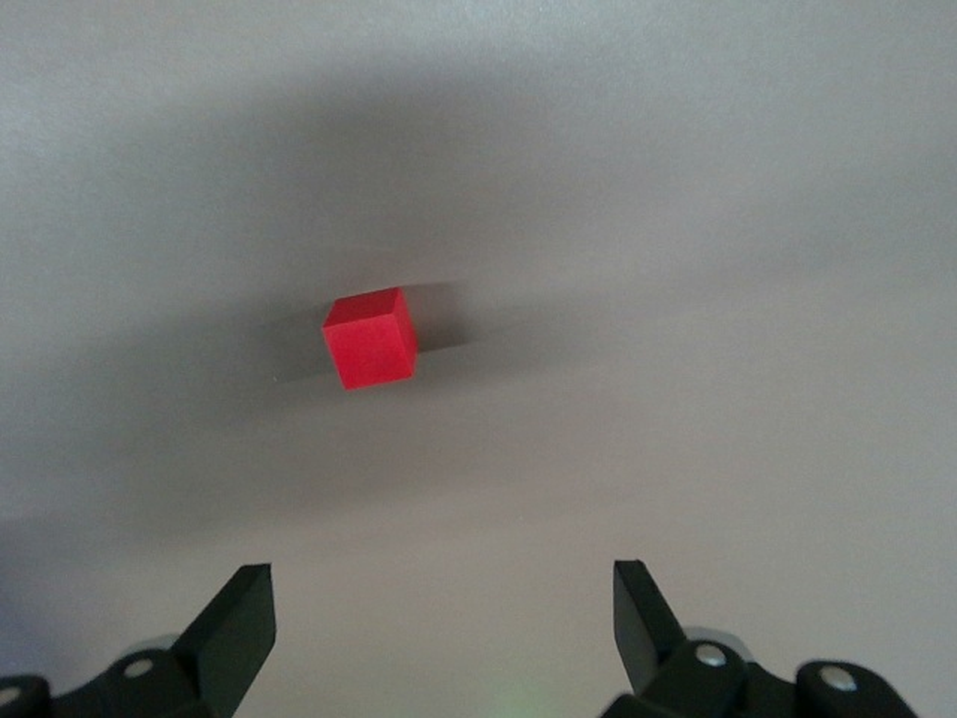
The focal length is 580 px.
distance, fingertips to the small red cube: 0.133 m
